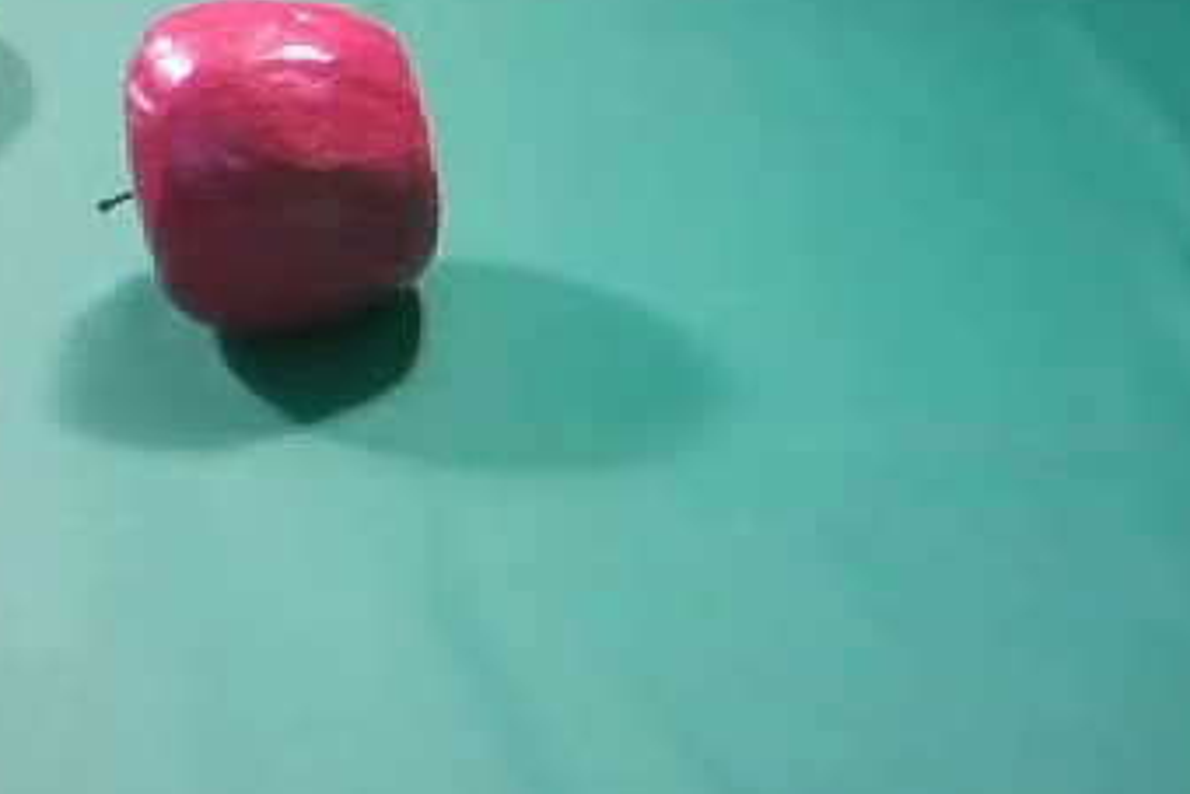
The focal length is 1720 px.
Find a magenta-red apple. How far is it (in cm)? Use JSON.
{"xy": [281, 141], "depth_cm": 38.2}
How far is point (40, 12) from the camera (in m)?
0.629
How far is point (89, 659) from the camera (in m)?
0.350
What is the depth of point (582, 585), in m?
0.367
